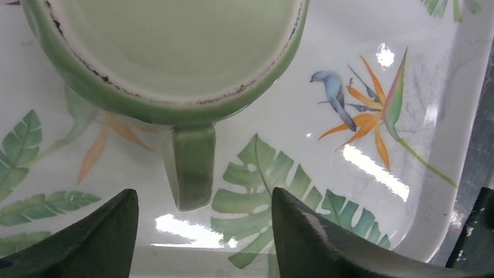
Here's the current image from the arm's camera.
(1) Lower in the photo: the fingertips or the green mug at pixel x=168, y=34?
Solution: The fingertips.
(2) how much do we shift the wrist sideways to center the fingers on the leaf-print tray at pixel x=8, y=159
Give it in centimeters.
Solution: Left by 9.4 centimeters.
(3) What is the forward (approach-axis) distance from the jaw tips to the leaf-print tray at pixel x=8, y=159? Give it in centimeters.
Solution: 2.3 centimeters.
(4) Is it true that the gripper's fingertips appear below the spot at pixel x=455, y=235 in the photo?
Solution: No.
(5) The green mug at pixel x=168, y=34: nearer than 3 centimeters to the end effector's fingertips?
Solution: No.
